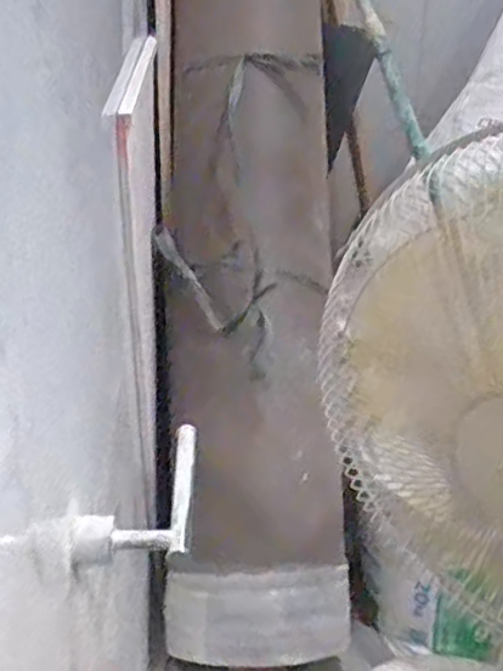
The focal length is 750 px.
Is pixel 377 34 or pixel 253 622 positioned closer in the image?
pixel 253 622

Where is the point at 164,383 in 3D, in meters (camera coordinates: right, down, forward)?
(-0.132, 0.072, 1.145)

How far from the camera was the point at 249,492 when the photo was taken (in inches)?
41.54

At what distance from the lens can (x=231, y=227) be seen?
1053mm

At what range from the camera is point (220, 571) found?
104.0 centimetres

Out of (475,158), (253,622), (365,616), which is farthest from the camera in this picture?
(365,616)

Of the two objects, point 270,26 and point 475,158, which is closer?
point 475,158

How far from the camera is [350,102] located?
4.668ft

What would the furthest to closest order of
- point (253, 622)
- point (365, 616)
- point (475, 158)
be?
point (365, 616)
point (253, 622)
point (475, 158)

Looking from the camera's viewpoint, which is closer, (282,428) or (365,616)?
(282,428)

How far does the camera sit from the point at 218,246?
1069 millimetres

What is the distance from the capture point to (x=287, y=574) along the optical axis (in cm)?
104.0

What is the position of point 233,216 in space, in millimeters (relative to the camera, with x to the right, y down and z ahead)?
(-25, -169, 1059)

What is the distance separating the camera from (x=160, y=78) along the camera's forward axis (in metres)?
1.256

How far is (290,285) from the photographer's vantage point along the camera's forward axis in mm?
1058

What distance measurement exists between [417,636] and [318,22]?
40.23 inches

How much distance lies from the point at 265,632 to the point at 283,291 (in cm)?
45.5

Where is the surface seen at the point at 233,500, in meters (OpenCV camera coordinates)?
(-0.024, 0.227, 1.055)

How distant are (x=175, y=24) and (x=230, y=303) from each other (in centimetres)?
52.6

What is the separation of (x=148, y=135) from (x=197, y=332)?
38.8 centimetres

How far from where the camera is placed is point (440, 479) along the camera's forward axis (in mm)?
577

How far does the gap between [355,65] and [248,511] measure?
0.815 m

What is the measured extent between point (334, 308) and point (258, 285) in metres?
0.431
